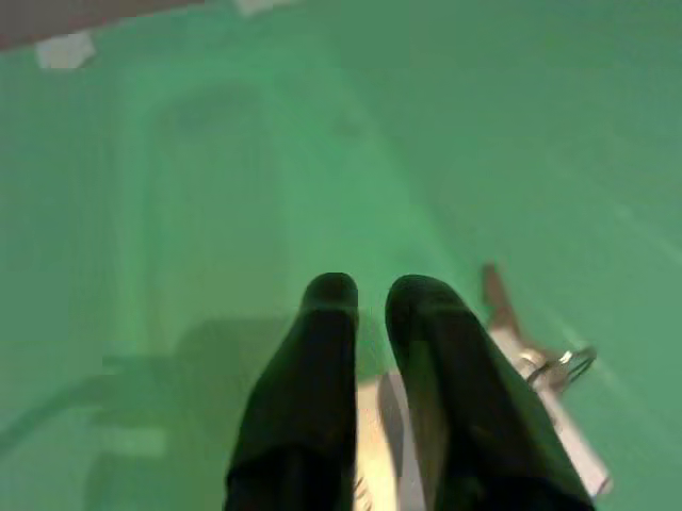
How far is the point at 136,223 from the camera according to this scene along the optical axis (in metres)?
0.168

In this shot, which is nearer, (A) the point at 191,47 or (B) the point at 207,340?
(B) the point at 207,340

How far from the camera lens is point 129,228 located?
0.545 ft

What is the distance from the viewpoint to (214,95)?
0.219 metres

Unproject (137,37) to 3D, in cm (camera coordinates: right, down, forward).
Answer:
(-12.4, -13.0, 25.7)

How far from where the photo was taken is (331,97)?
0.215 meters

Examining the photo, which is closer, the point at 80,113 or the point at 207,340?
the point at 207,340

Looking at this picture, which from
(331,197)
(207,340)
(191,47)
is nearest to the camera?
(207,340)

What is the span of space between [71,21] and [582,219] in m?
0.306

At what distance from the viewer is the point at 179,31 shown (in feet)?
0.851

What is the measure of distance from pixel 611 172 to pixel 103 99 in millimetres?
241

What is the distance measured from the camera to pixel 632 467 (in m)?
0.111

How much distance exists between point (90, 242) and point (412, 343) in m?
0.137

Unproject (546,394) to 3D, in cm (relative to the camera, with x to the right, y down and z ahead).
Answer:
(5.8, 4.0, 12.4)

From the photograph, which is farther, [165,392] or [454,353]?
[165,392]

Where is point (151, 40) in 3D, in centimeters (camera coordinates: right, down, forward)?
(-11.4, -12.7, 25.3)

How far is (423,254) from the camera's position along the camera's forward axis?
0.509ft

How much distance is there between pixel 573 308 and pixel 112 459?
14.4cm

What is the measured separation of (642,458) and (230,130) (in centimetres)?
19.4

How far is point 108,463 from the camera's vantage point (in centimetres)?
11.5

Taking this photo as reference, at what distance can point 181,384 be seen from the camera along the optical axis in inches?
5.02

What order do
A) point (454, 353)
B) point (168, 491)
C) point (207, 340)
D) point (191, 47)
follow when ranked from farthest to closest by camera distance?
point (191, 47) → point (207, 340) → point (168, 491) → point (454, 353)
